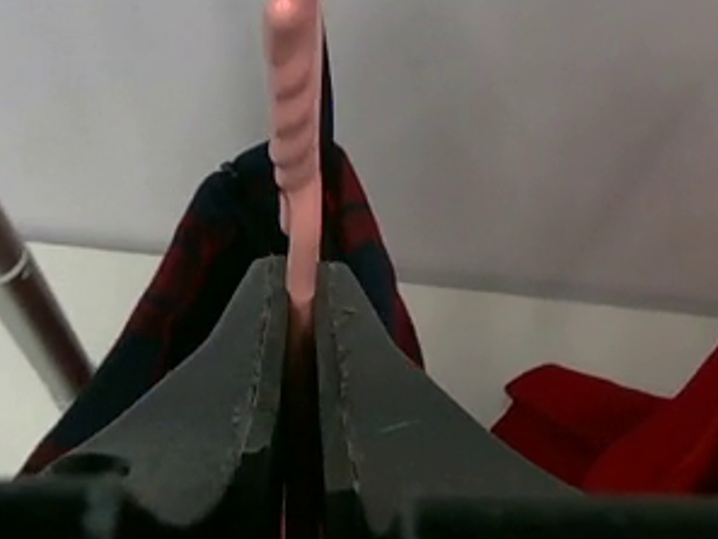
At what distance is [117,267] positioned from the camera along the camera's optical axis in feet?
2.17

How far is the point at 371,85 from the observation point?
1.614ft

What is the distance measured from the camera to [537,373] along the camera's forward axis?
61.1cm

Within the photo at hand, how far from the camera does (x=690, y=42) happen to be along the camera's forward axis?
1.459 feet

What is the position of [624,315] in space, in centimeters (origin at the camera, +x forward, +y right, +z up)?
(61.5, 16.6, -2.6)

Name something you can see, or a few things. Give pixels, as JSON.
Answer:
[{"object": "hanger", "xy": [293, 73]}]

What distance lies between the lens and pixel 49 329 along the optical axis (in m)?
0.32

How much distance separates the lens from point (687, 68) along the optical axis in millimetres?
456

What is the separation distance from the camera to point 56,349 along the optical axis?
32.3 centimetres

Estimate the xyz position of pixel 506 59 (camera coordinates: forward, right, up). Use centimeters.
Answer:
(46.7, 7.1, 10.2)

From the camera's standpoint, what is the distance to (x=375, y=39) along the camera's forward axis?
0.47m
